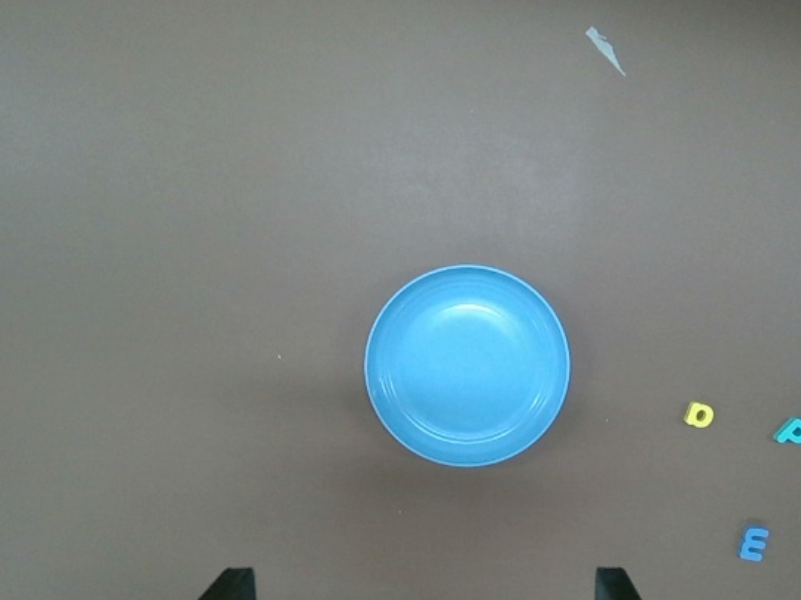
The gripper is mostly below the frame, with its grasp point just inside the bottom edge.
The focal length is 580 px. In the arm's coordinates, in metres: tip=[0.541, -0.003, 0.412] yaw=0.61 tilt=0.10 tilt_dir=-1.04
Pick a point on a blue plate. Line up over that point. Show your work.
Blue plate: at (467, 367)
Spot straight below the gripper: (456, 348)
Offset right in the image ≈ 0.011 m
Offset up in the image ≈ -0.019 m
Image right, in the arm's axes = (cos(yaw), sin(yaw)) = (cos(0.61), sin(0.61)) = (0.820, 0.573)
Image up, in the arm's axes = (-sin(yaw), cos(yaw)) = (-0.573, 0.820)
Move = offset right * image right + offset up * image up = 0.011 * (0.820, 0.573) + (-0.019) * (-0.573, 0.820) = (0.020, -0.009) m
Target = tip + move = (0.541, -0.003) + (0.020, -0.009) = (0.561, -0.012) m
Distance to move = sqrt(0.020^2 + (-0.009)^2) = 0.022 m
Lined up before the move (within 0.02 m)? 0.022 >= 0.02, so no
